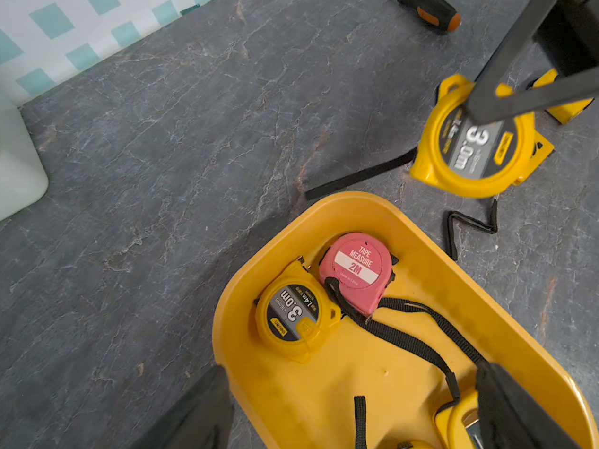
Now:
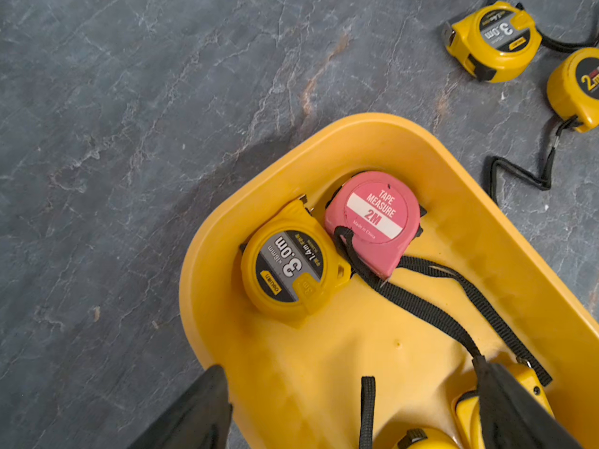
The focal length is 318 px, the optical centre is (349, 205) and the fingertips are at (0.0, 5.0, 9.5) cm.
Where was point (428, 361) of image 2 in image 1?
[411, 384]
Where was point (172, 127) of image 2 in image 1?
[197, 214]
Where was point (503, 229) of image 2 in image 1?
[454, 272]
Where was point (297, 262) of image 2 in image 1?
[298, 308]
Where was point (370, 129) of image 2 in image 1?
[347, 203]
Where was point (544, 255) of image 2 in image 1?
[496, 287]
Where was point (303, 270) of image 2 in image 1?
[303, 314]
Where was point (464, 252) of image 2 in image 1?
[430, 289]
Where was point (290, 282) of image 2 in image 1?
[293, 325]
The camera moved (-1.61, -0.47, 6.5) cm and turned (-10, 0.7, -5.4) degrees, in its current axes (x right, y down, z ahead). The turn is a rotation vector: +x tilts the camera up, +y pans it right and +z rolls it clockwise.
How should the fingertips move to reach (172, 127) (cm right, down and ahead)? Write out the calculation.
Same point in image 1: (197, 214)
Lens distortion: small
Without the rotation = (197, 214) rotated by (10, -0.7, 5.4) degrees = (192, 143)
Shift in x = 192 - 172 = 20 px
Pixels from centre = 192 - 349 = -157 px
Depth = (focal length * move right - pixels from centre * move ahead) / shift = (318 * (-1.61) - (-157) * 6.5) / 20 = (-511.98 - (-1020.5)) / 20 = 508.52 / 20 = 25.4 cm
Right of the camera ≈ -14.2 cm
Down from the camera ≈ -5.8 cm
From the fingertips = (right, down, depth) - fingertips = (-14.2, -5.8, 25.4) - (0.0, 5.0, 9.5) = (-14.2, -10.8, 15.9) cm
Between the fingers? no
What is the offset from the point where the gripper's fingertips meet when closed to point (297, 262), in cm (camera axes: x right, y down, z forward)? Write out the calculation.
Same point in image 1: (298, 308)
Lens distortion: small, but non-square pixels can throw off triangulation
Depth by eye ≈ 18.9 cm
Right of the camera ≈ -3.1 cm
Down from the camera ≈ 3.2 cm
From the fingertips = (right, down, depth) - fingertips = (-3.1, 3.2, 18.9) - (0.0, 5.0, 9.5) = (-3.1, -1.8, 9.4) cm
Between the fingers? no
